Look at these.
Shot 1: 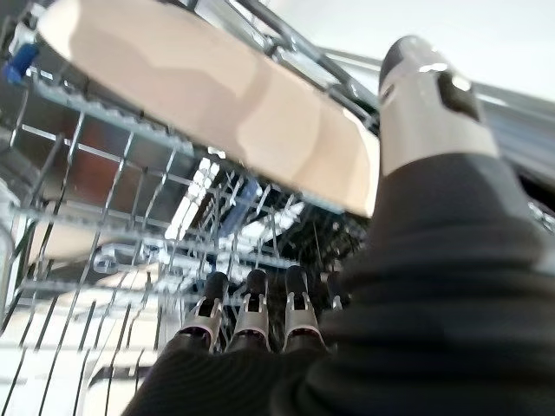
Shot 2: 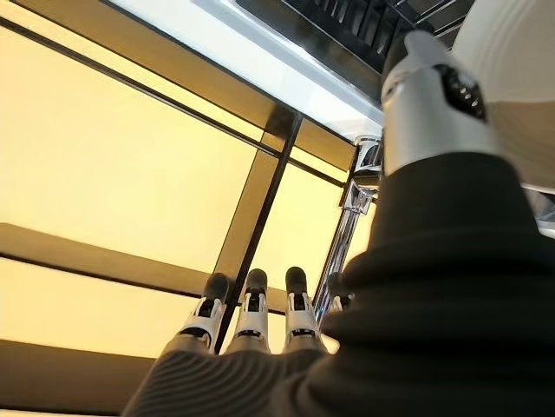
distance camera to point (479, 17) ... 21 cm
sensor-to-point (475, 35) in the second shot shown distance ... 21 cm
